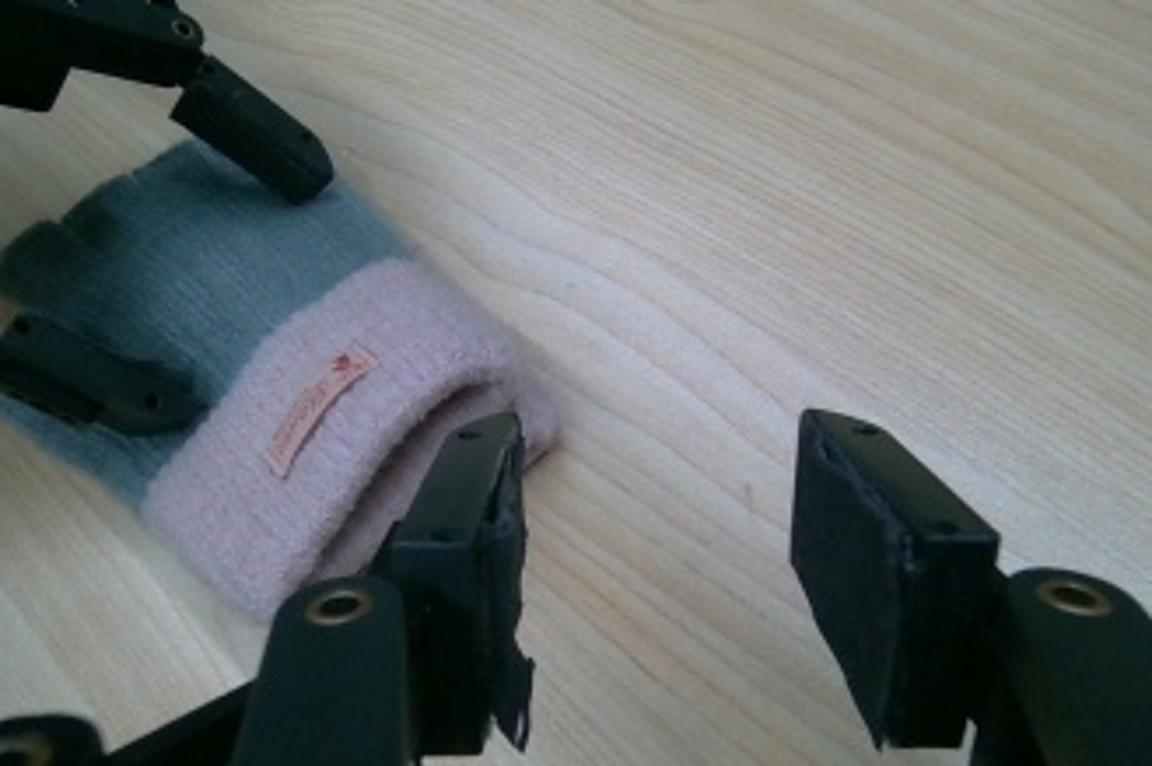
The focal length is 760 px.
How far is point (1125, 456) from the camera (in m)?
0.179
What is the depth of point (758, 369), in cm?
19.7
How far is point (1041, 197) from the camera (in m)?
0.211
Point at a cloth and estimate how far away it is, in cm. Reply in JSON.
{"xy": [271, 295], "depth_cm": 20.4}
